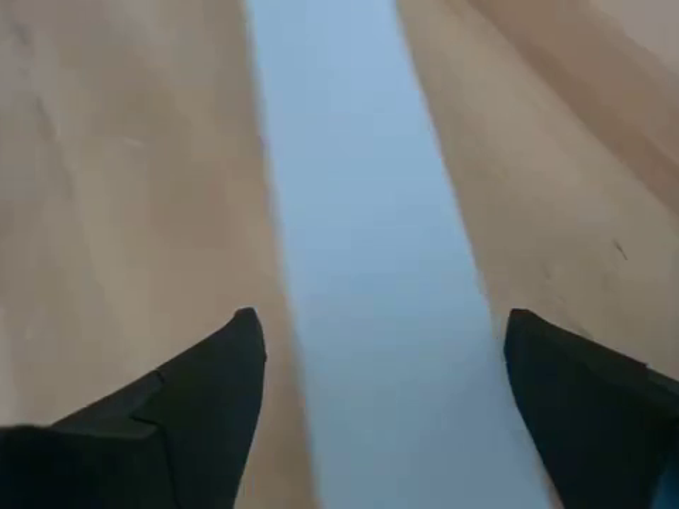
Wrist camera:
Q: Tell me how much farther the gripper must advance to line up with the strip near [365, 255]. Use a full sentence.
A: Only counting the approach direction, the strip near [365, 255] is forward of the fingertip plane by 1.0 in.
